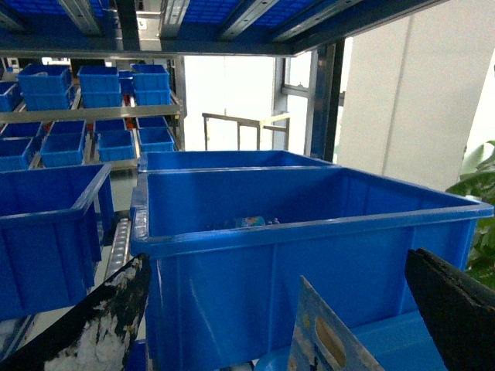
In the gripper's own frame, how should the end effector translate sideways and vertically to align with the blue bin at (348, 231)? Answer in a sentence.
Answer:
Shift 9.8 centimetres right and 14.8 centimetres down.
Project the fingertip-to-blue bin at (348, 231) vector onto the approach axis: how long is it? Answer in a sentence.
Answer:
I'd say 20.5 centimetres.
